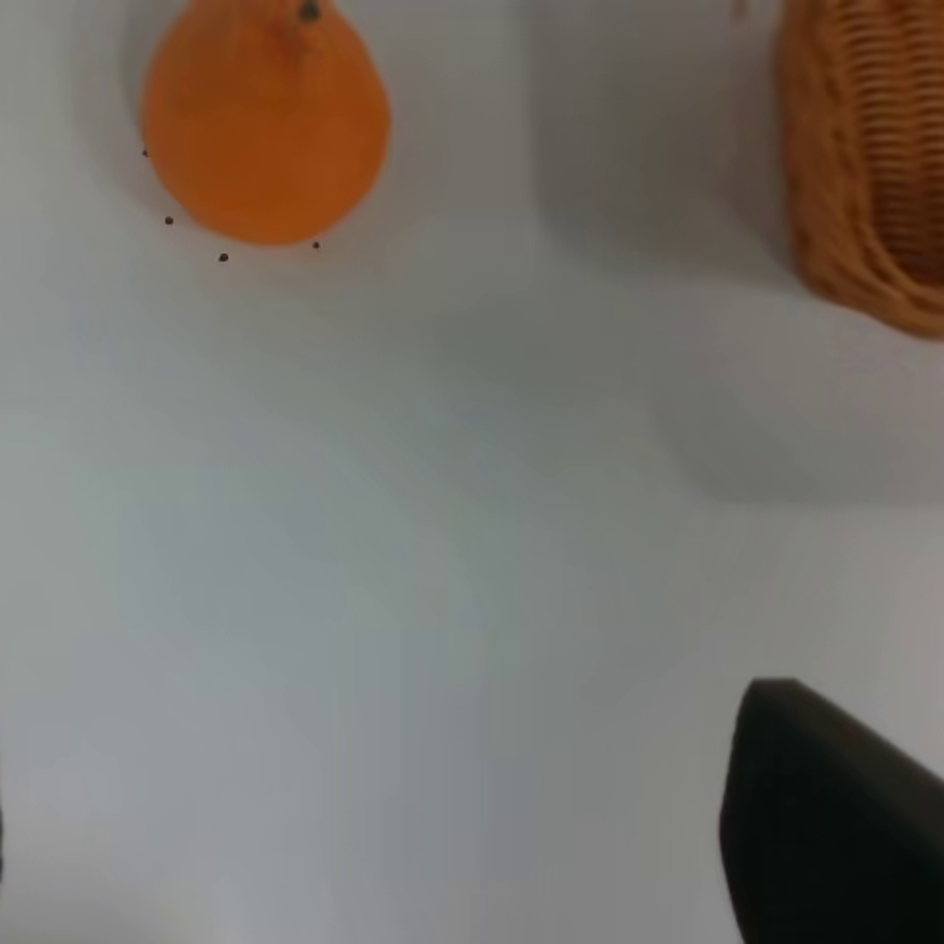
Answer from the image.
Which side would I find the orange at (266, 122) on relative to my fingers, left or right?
left
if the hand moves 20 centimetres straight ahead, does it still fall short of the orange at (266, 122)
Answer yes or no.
yes
